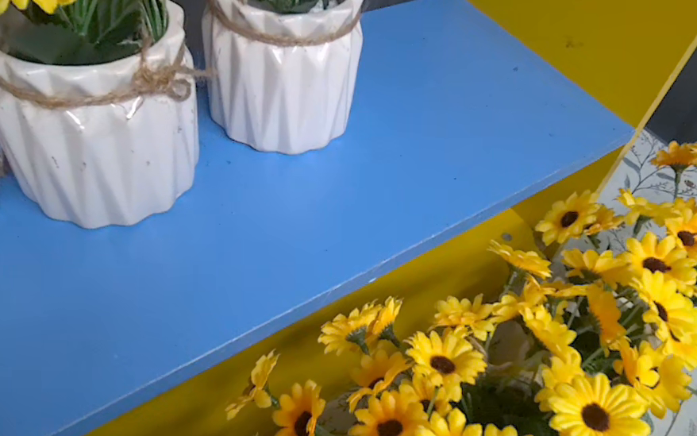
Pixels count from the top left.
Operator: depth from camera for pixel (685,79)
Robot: 26.8 inches
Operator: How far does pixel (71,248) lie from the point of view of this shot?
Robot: 9.9 inches
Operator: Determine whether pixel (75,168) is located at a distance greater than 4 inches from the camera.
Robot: yes
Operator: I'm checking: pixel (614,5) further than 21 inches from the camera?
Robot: no
